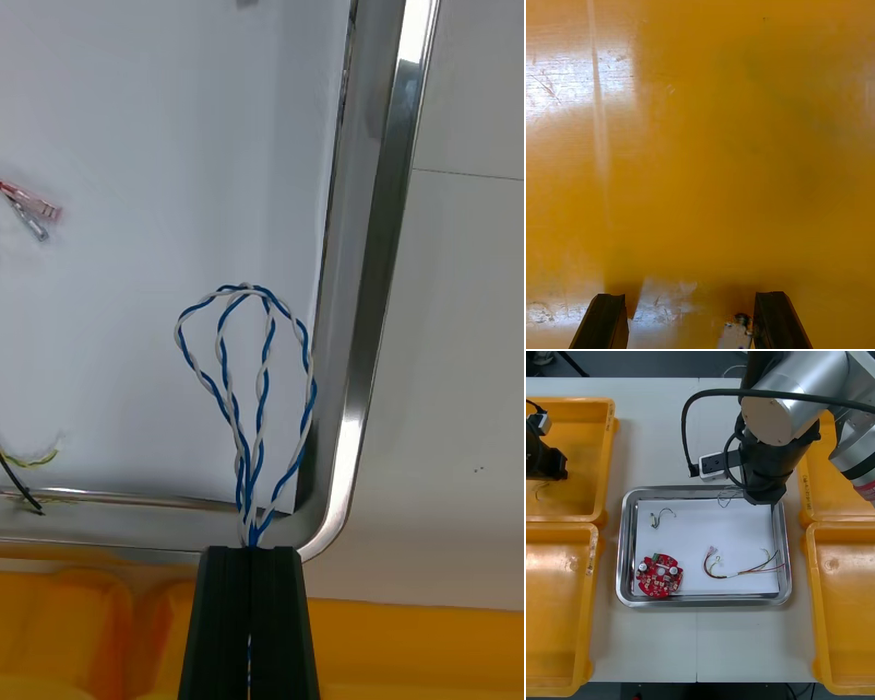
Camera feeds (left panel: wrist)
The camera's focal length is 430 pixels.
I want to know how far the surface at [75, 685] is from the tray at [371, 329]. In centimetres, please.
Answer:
Roughly 19.3cm
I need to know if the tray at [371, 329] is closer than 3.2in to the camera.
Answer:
No
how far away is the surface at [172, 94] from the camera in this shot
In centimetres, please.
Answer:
Roughly 16.3cm
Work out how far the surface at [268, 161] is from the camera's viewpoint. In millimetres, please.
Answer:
Roughly 172mm
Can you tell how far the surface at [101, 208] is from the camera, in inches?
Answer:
Roughly 7.0in
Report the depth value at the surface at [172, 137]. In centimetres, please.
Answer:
Roughly 16.8cm
